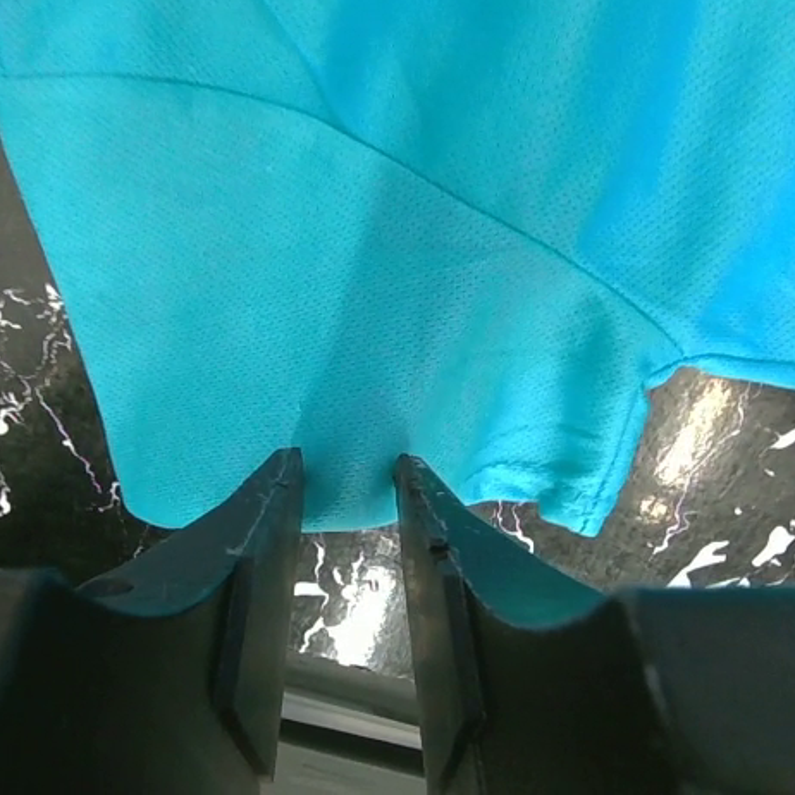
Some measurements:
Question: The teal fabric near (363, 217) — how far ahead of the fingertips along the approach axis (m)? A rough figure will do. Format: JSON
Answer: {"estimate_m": 0.05}

